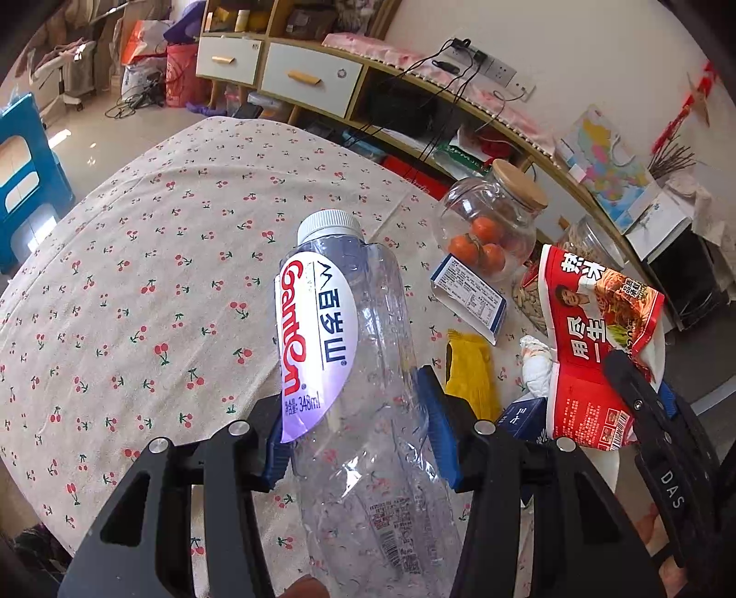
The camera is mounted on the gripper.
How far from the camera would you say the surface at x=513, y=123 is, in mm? 599 millimetres.
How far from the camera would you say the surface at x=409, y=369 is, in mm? 96 millimetres.
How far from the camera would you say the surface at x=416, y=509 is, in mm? 71 millimetres.
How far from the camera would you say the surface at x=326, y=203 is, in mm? 317 millimetres.
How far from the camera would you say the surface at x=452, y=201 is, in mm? 265 millimetres.
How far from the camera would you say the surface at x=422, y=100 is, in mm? 675 millimetres.
